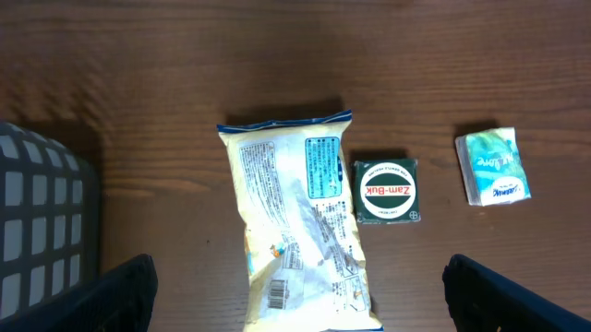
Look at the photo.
> The green Zam-Buk box seen at column 386, row 188 width?
A) 62 mm B) 133 mm
A)
> Find the distance between the grey basket seen at column 50, row 192 and the green Zam-Buk box seen at column 386, row 188.
A) 291 mm B) 600 mm
A)
> Between the green Zam-Buk box seen at column 386, row 188 and the grey basket seen at column 50, row 192, which is further from where the shot was taken?
A) the green Zam-Buk box B) the grey basket
A)
